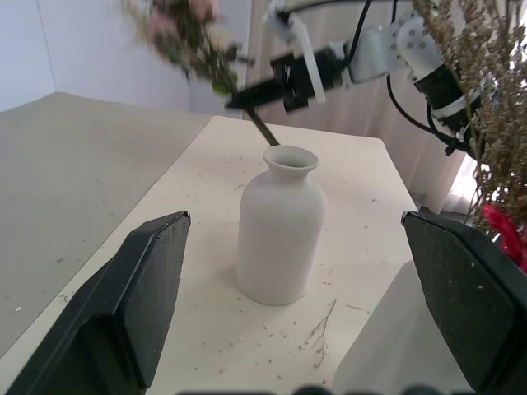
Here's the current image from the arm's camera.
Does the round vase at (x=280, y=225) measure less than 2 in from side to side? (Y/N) N
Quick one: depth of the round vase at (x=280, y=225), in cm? About 25.8 cm from the camera.
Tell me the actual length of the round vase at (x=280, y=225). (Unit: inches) Looks like 5.8 in.
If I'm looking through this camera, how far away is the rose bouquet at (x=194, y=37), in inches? I'd estimate 12.9 in.
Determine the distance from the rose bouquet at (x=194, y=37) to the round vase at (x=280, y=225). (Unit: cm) ~21.8 cm
